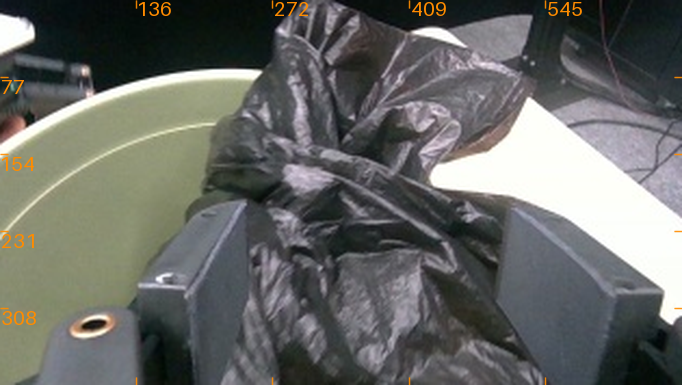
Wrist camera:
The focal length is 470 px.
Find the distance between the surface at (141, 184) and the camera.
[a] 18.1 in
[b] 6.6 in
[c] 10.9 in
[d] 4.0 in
c

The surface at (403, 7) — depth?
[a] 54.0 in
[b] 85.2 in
a

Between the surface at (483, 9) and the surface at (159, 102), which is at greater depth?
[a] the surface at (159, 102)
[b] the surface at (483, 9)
b

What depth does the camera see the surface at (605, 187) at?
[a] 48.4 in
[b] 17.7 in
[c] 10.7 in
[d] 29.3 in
b

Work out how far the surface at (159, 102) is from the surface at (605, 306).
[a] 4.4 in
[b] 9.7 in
b

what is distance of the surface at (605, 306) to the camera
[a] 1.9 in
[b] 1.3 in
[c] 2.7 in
c

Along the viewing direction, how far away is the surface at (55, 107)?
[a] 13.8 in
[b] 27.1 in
a

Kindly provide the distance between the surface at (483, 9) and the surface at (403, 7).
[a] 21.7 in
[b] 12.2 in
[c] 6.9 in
b

